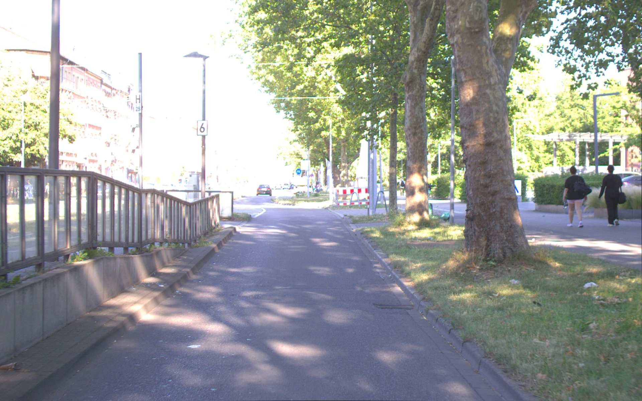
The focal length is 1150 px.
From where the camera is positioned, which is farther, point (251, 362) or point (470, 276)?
point (470, 276)

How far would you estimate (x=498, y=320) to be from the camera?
39.7 feet

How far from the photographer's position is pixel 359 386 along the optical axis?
901 centimetres

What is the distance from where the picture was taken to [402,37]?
36.7 m

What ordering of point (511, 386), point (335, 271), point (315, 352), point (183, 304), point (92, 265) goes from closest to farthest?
point (511, 386) < point (315, 352) < point (92, 265) < point (183, 304) < point (335, 271)

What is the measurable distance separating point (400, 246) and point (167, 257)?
7851 mm

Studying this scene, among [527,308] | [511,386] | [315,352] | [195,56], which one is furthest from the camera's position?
[195,56]

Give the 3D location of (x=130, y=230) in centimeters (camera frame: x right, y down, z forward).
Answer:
(-247, 44, 1502)

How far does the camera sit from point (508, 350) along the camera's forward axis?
981 cm

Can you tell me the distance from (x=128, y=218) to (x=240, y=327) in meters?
3.37

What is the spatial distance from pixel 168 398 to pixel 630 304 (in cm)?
621

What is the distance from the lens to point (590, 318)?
38.1 ft

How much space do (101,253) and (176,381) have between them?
3825 millimetres

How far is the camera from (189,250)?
2087 cm

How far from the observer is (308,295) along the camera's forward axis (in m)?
15.9

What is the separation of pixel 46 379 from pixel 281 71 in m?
59.8

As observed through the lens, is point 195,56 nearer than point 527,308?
No

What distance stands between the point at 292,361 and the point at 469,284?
20.6 ft

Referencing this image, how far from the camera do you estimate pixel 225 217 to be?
31.2 meters

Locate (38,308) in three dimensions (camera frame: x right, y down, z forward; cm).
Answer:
(-230, 91, 941)

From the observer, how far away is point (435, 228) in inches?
1168

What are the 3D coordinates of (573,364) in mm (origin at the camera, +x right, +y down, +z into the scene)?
(1971, 1295, 8872)

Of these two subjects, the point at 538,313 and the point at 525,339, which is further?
the point at 538,313
